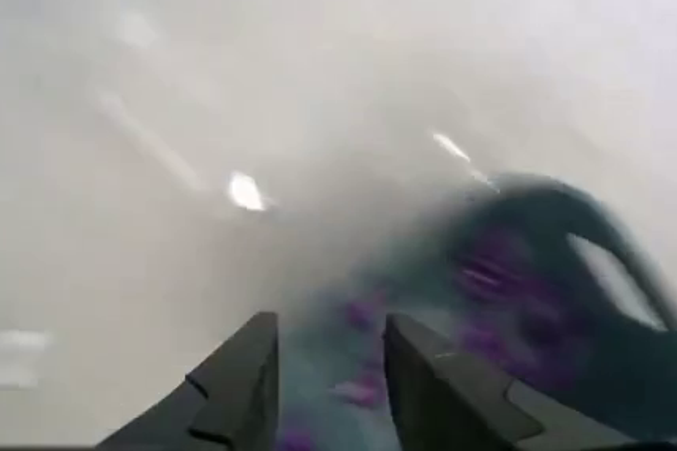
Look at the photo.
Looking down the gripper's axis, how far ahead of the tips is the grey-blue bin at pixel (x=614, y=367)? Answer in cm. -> Close to 5.4cm.
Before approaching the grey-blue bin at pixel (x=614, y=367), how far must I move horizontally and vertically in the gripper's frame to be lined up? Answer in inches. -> Go 3.8in right and 1.6in down.
